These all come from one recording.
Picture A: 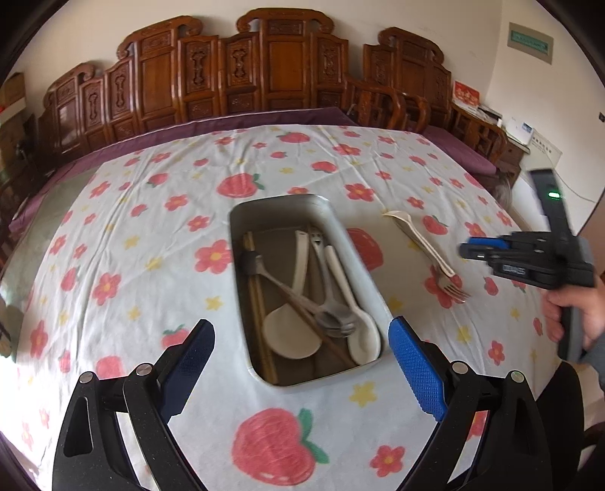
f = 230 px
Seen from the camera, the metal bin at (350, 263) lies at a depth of ten inches.
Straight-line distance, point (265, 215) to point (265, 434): ten inches.
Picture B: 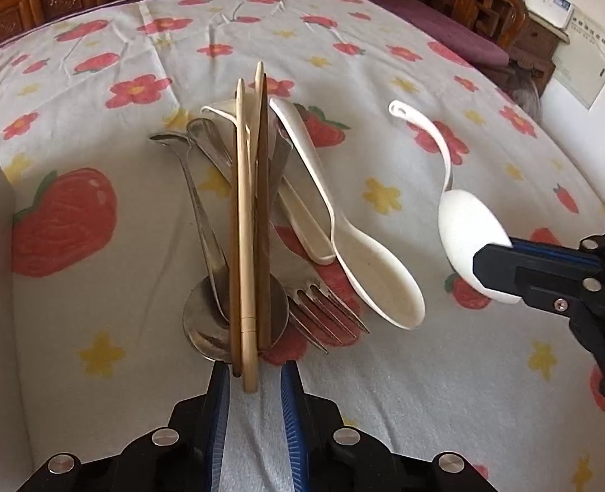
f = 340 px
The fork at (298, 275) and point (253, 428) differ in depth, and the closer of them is point (253, 428).
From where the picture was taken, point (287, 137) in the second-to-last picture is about twenty-one inches away.
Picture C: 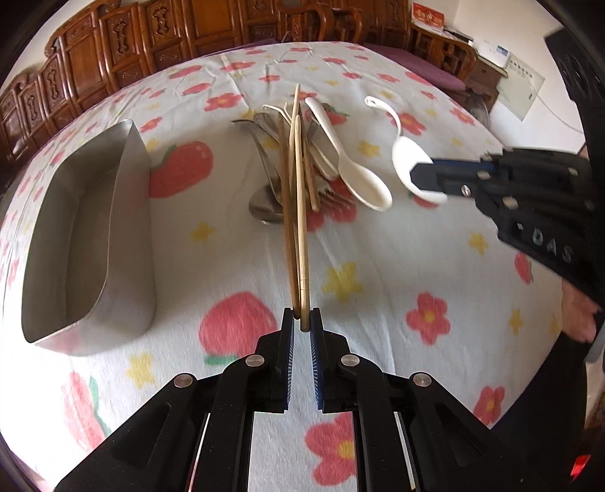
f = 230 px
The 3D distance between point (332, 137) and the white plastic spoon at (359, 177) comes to two inches.
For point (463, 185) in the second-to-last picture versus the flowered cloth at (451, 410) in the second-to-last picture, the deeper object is point (463, 185) in the second-to-last picture.
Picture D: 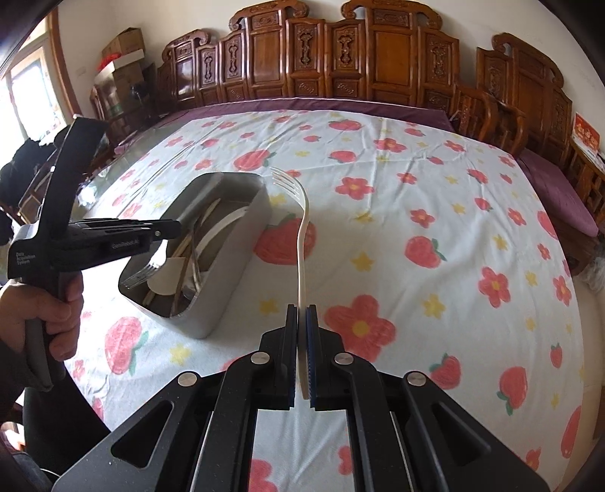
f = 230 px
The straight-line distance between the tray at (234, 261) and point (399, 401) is eight inches.
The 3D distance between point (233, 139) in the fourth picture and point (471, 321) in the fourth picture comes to twenty-three inches.
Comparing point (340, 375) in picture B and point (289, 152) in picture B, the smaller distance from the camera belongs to point (340, 375) in picture B.
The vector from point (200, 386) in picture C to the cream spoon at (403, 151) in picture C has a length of seven inches.
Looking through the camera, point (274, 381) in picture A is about seven inches away.
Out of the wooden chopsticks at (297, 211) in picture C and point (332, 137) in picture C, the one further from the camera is point (332, 137) in picture C.
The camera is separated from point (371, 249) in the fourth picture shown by ten inches.
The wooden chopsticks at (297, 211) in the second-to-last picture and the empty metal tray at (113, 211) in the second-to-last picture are five inches apart.
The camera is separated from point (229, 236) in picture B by six inches.
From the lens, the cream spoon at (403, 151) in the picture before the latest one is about five inches away.
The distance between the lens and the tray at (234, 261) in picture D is nine inches.
